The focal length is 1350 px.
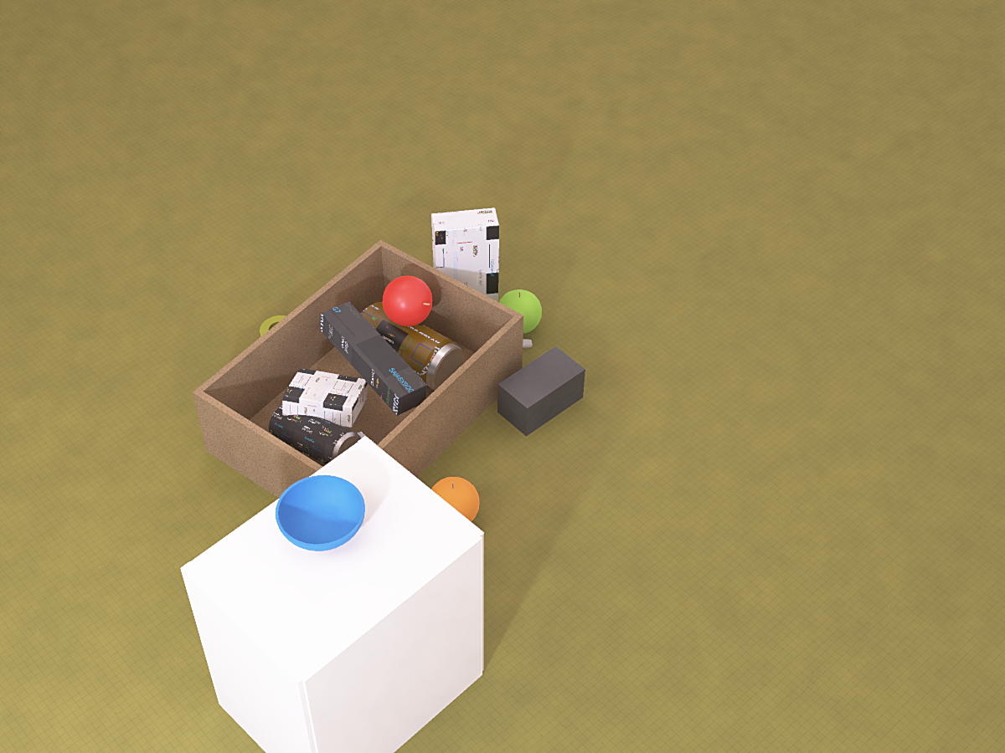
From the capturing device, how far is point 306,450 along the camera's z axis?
1.77 metres

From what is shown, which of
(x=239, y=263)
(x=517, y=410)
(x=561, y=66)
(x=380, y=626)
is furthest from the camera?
(x=561, y=66)

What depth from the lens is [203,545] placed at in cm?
175.0

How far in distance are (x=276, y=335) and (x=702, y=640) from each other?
701 mm

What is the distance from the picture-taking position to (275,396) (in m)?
1.92

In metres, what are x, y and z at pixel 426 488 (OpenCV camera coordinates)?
(-0.082, 0.121, 1.465)

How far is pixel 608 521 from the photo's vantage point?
1.78m

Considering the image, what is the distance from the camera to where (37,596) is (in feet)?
5.56

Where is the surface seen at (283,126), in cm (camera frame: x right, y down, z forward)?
(-38.3, -43.7, 236.0)

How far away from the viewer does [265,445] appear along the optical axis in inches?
68.17

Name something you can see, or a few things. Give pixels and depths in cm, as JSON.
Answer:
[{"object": "box", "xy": [373, 358], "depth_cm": 180.7}, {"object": "can", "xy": [311, 435], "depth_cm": 175.9}]

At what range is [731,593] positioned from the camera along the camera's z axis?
170.8 cm

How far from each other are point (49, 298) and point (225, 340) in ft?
0.96

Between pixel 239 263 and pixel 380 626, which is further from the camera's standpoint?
pixel 239 263

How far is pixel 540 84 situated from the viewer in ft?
8.06

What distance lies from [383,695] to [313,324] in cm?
64.1

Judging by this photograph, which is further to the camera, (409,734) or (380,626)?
(409,734)

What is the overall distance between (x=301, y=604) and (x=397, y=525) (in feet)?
0.44
